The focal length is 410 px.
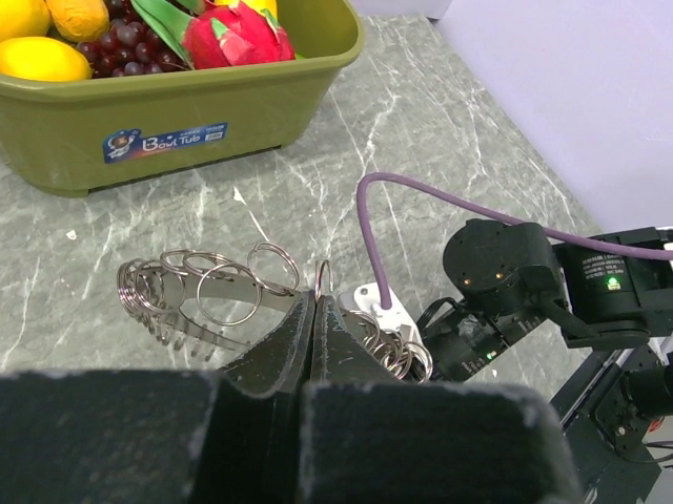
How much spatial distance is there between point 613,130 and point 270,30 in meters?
0.654

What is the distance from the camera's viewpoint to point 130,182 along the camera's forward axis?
448 millimetres

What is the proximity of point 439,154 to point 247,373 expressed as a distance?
2.136 feet

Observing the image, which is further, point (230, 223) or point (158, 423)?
point (230, 223)

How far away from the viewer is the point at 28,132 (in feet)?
1.034

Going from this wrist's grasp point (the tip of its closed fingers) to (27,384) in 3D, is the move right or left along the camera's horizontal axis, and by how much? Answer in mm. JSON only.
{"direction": "left", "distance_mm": 19}

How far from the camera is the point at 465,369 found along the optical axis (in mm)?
341

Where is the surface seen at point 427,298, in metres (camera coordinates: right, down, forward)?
(0.119, 0.057, 0.529)

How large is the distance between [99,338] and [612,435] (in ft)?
2.024

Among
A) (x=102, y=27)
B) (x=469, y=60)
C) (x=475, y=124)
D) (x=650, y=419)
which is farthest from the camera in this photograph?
(x=469, y=60)

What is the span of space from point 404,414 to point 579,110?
901 millimetres

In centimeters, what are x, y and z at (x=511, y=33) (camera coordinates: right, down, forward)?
(34.7, -43.6, 80.0)

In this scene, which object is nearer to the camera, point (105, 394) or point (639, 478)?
point (105, 394)

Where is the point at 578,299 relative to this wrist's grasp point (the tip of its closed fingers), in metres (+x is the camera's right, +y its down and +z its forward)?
(0.194, 0.017, 0.165)

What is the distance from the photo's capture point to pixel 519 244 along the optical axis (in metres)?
0.282

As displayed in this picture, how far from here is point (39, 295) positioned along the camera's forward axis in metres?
0.365

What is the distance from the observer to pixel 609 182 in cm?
76.5

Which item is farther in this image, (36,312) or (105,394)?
(36,312)

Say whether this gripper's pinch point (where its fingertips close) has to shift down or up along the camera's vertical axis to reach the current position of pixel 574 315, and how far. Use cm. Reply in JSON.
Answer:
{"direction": "down", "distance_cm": 2.9}

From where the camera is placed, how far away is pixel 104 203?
1.399 feet

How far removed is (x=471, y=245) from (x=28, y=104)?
331 mm

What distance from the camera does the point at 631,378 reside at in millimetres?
574

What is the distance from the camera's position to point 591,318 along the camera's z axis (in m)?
0.303

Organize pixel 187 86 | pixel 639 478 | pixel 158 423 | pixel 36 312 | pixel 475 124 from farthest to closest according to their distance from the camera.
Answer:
1. pixel 475 124
2. pixel 639 478
3. pixel 36 312
4. pixel 187 86
5. pixel 158 423

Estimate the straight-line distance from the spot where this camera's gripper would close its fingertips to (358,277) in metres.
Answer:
0.357

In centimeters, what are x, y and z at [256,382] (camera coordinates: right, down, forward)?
(-1.4, 2.3, 7.3)

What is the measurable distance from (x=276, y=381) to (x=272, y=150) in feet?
1.649
